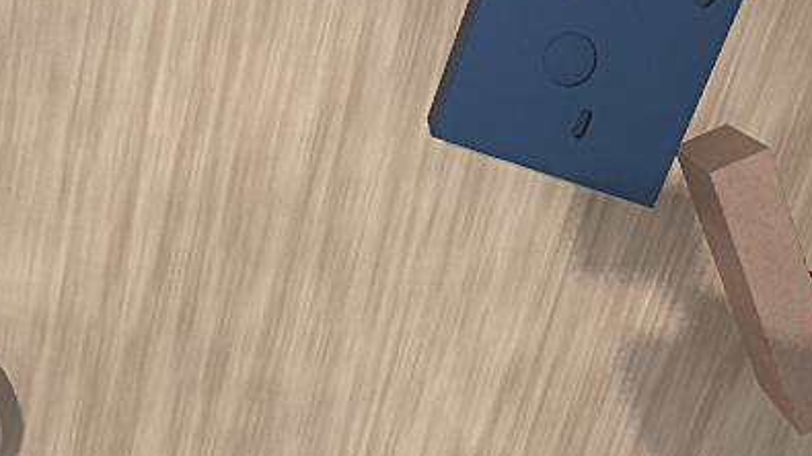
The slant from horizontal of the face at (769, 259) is 0°.
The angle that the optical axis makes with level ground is 69°.
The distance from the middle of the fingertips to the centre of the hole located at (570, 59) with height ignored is 22 mm.
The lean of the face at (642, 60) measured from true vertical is 90°.
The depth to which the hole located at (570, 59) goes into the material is 4 mm.
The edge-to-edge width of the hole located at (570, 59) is 23 mm.
